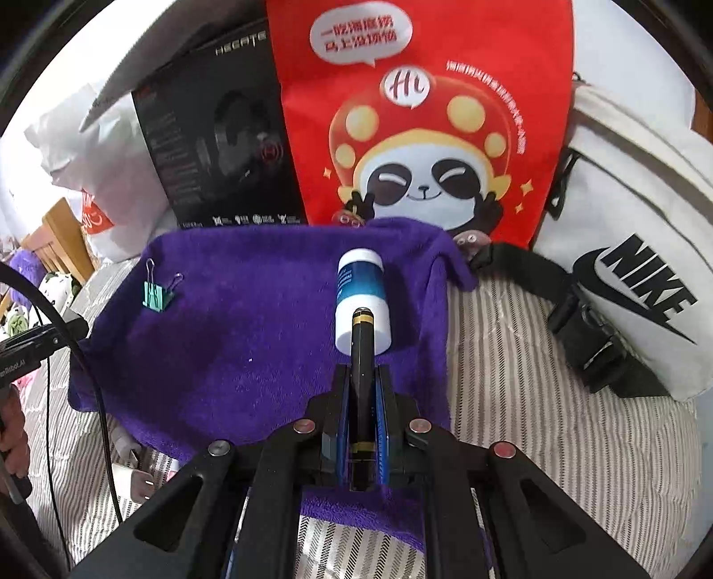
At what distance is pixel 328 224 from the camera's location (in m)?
0.257

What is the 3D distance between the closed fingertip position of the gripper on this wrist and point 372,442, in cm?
4.0

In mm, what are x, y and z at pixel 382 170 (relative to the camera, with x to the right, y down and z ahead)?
(16, -107, 203)

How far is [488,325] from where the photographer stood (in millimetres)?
201

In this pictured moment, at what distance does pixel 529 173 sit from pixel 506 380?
0.164 meters

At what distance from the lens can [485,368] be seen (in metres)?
0.178

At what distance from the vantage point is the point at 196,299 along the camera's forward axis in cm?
23.6

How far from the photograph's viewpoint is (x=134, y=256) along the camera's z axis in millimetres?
320

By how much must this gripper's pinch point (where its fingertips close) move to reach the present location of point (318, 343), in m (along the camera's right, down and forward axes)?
(-0.033, -0.007, 0.067)

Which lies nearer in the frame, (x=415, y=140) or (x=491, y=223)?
(x=415, y=140)

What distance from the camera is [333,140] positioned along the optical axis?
194mm

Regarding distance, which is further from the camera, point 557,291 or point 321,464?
point 557,291

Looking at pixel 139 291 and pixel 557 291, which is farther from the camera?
pixel 139 291

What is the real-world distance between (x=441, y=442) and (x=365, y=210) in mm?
206

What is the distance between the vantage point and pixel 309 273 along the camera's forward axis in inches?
9.49

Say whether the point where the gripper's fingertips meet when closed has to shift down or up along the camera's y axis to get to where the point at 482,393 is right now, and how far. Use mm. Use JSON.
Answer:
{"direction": "down", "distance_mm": 25}

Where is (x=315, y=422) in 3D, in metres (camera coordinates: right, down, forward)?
(-0.015, 0.039, 0.082)

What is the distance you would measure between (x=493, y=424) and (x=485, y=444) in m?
0.015

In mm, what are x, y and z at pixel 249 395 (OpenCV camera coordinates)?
(-78, 65, 172)

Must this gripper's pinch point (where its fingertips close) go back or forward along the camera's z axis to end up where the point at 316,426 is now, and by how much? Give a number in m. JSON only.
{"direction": "back", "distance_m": 0.050}

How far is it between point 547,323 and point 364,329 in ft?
0.554

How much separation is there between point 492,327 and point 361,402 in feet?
0.469

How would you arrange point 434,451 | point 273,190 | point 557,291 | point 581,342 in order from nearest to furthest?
1. point 434,451
2. point 581,342
3. point 557,291
4. point 273,190

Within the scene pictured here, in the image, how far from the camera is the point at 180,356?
19.5 cm

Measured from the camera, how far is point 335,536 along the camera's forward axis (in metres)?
0.114

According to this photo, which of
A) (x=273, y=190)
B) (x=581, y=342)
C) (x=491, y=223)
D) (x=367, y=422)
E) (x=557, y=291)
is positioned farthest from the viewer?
(x=273, y=190)

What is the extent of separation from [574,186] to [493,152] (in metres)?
0.079
